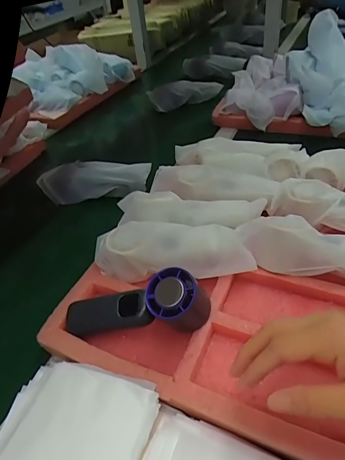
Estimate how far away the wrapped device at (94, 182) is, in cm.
60.8
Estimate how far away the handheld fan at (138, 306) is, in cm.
36.4
